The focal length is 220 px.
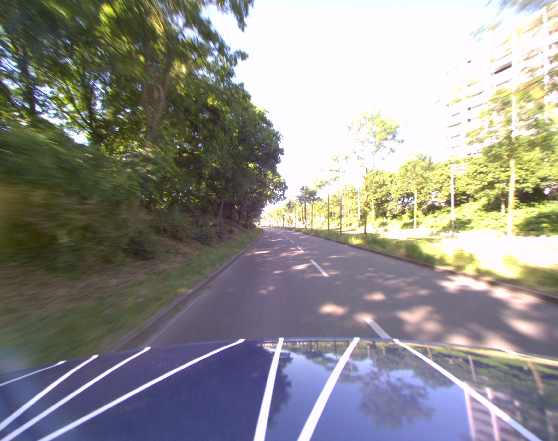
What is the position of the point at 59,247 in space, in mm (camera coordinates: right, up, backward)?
(-3839, -479, -3931)

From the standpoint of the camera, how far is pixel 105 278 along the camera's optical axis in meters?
5.09

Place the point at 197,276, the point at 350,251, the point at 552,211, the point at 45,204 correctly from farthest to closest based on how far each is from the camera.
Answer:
the point at 552,211, the point at 350,251, the point at 197,276, the point at 45,204

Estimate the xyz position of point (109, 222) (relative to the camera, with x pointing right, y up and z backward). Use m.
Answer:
(-3.63, -0.06, -4.81)

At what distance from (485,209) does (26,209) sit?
40.3 m

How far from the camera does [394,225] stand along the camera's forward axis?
153 feet

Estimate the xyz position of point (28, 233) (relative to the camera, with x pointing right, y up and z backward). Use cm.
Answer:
(-466, -25, -420)

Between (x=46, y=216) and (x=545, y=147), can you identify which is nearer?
(x=46, y=216)

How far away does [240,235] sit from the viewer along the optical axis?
22345 millimetres

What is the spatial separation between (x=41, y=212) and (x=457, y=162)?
52611 mm

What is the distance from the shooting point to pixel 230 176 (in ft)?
42.9

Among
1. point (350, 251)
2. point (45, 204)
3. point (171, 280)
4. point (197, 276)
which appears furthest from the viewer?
point (350, 251)

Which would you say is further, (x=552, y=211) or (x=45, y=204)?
(x=552, y=211)

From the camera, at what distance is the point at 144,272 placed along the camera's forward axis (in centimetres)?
618

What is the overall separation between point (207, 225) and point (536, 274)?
14559 mm

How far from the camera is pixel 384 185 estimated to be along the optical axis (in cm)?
3378

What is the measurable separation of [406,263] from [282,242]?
41.8ft

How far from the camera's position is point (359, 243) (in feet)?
49.5

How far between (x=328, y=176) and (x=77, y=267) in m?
22.2

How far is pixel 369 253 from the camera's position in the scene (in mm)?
11139

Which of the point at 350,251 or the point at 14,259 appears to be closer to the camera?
the point at 14,259

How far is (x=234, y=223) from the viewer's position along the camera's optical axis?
29114 mm

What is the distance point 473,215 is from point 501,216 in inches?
130
